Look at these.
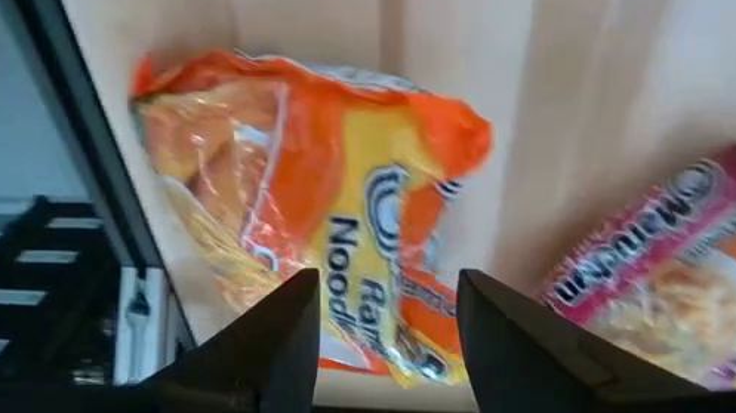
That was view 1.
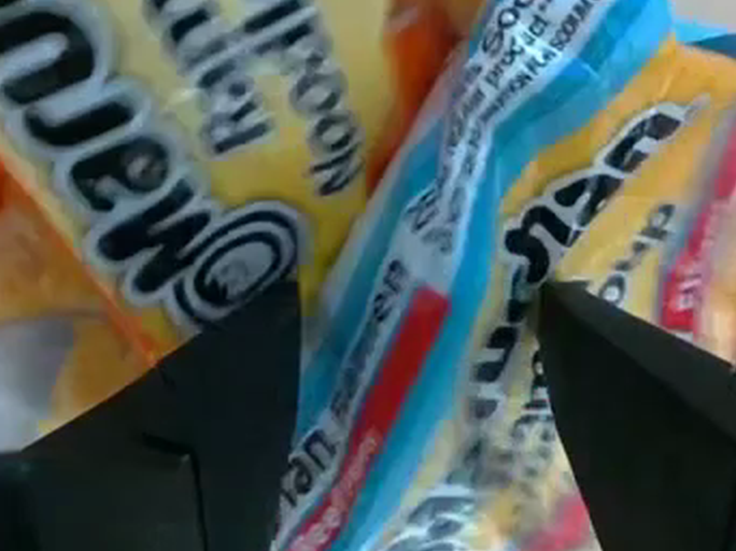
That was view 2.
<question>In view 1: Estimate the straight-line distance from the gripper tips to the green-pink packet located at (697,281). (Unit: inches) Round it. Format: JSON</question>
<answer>{"answer_in": 5}</answer>
